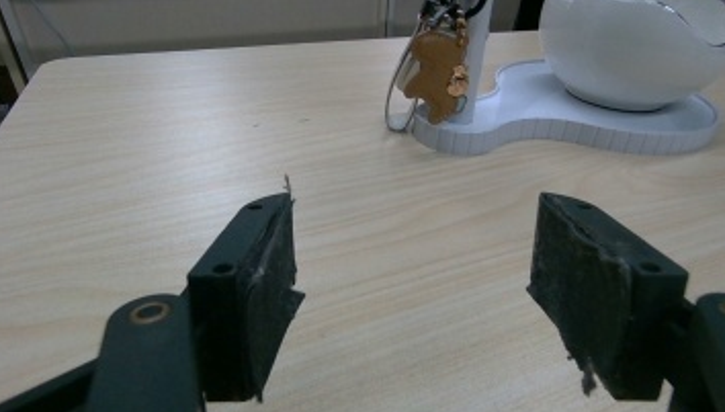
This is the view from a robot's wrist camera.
Q: What's the distance from my viewpoint to the post @ 480,9, in centimetres? Round it.
A: 24 centimetres
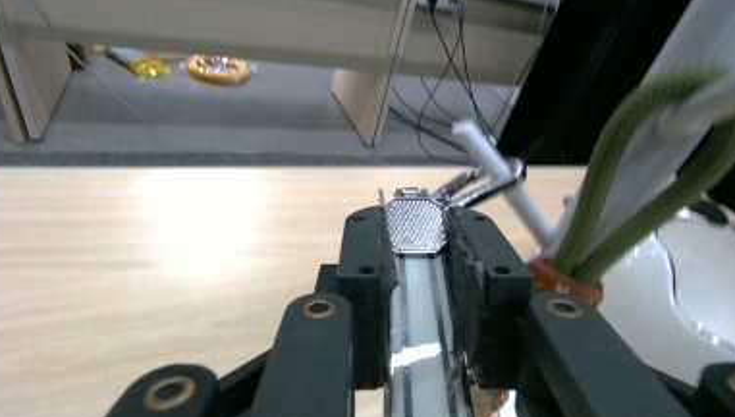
Q: What's the distance from my viewpoint to the surface at 633,60, in centimetres? Round it.
A: 117 centimetres
